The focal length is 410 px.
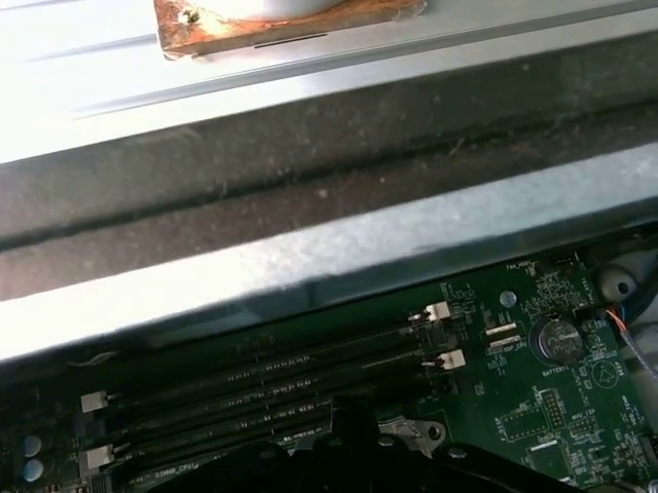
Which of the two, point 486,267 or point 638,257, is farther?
point 638,257

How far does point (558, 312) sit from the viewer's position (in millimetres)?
190

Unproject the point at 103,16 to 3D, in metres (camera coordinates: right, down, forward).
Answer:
(-0.135, -0.140, 0.240)

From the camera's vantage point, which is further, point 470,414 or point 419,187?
point 470,414

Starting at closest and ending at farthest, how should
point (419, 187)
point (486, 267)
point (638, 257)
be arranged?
point (419, 187) < point (486, 267) < point (638, 257)

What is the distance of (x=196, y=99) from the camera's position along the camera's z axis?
230mm

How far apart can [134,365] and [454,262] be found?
14.6 cm

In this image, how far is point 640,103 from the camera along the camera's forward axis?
0.044m

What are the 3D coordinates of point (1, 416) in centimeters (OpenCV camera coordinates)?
(-13.8, 7.0, 16.9)

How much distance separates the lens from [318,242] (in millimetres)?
40

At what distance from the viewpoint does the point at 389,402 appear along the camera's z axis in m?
0.176

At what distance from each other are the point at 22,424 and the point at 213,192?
192 millimetres

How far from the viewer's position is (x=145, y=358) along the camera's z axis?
0.177 m

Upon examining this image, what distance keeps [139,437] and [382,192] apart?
0.172m

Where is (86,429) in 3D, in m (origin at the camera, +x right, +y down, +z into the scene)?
(-0.091, 0.067, 0.151)

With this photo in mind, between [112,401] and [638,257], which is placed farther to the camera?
[638,257]

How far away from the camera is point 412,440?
169 millimetres

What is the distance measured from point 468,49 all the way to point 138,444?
0.886ft

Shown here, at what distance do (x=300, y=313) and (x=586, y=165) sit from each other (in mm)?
151

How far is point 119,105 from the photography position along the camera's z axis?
227 millimetres

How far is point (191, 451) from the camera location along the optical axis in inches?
6.62

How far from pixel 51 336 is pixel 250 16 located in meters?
0.241

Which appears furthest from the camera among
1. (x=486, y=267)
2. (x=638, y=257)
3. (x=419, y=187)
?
(x=638, y=257)
